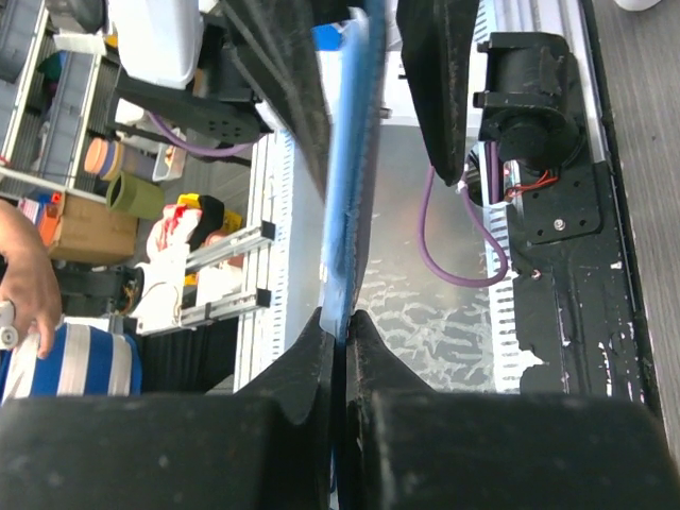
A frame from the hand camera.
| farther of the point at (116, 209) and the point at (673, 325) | point at (116, 209) |
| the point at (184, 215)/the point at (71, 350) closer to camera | point at (71, 350) |
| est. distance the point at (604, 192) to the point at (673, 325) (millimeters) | 131 |
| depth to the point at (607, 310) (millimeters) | 397 |
